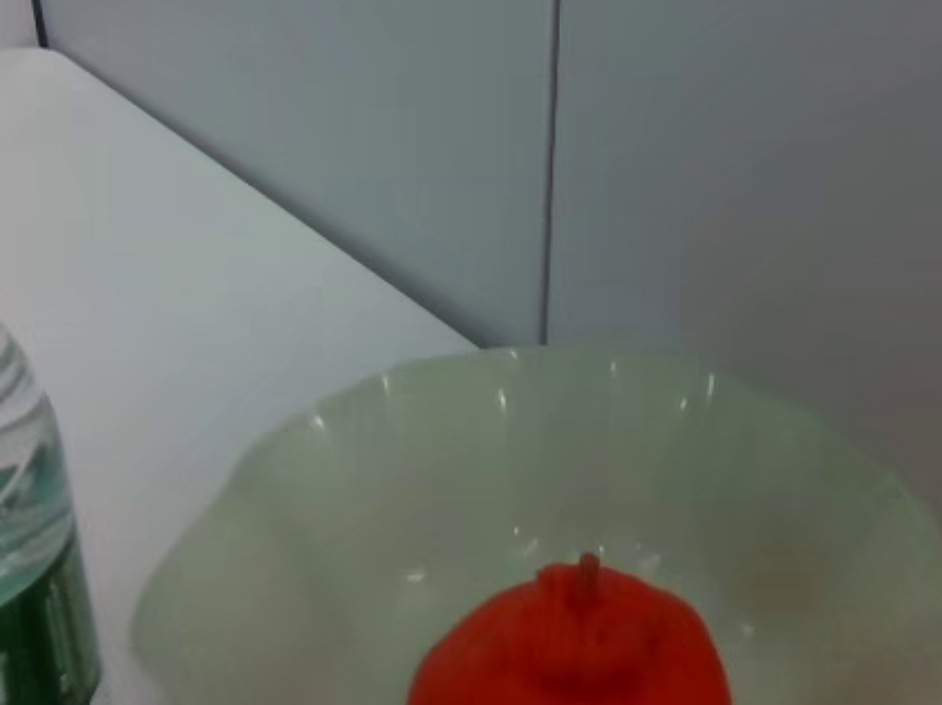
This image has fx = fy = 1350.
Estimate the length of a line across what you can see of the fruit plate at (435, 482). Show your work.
Actual size ~ 20.7 cm
Edges: (186, 532), (938, 532)
Size in pixels = 938 - 186 = 752 px
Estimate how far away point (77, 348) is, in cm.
53.5
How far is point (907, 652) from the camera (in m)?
0.362
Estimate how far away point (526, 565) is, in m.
0.433
